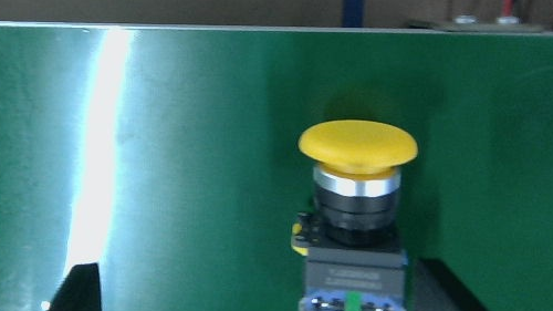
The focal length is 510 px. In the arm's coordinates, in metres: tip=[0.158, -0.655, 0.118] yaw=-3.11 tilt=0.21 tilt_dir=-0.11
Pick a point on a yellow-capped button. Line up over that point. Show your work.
Yellow-capped button: pixel (352, 147)
Going straight down, the gripper lands at: (271, 216)
Offset right in the picture ≈ 0.031 m
Offset up in the picture ≈ 0.034 m
Picture right, in the arm's axes = (cos(yaw), sin(yaw)) = (cos(-3.11), sin(-3.11)) = (-1.000, -0.032)
Picture up, in the arm's axes = (-sin(yaw), cos(yaw)) = (0.032, -1.000)
Move = offset right × picture right + offset up × picture up = 0.031 × (-1.000, -0.032) + 0.034 × (0.032, -1.000) = (-0.030, -0.035) m
Goal = tip + move = (0.158, -0.655) + (-0.030, -0.035) = (0.128, -0.690) m
Length of the move = √((-0.030)² + (-0.035)²) = 0.046 m
Lined up to begin with (within 0.02 m)? 0.046 ≥ 0.02, so no
